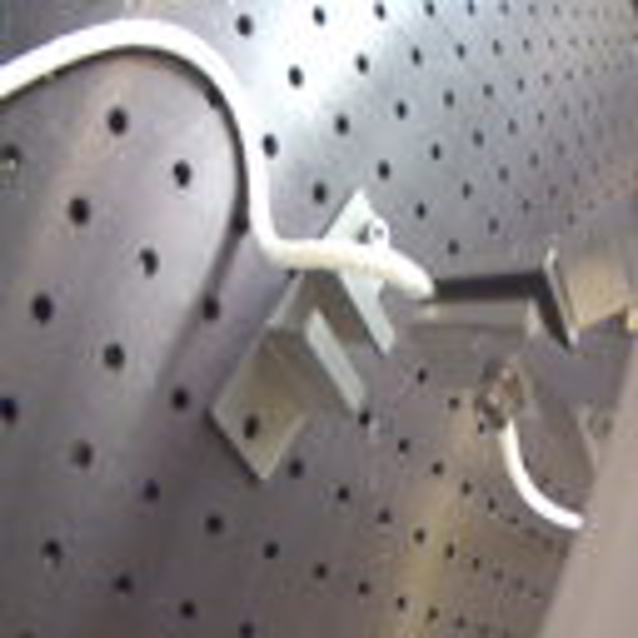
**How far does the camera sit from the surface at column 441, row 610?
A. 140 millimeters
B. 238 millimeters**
B.

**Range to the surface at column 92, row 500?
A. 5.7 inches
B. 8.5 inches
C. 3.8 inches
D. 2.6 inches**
A.

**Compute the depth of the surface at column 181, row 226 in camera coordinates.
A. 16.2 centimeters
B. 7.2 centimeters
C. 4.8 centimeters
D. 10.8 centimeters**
A.

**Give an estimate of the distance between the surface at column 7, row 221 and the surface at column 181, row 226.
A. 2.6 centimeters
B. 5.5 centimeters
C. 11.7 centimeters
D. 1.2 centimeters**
B.

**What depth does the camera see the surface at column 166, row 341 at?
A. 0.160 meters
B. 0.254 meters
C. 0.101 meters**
A.

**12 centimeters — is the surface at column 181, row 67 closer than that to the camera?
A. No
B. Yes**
A.

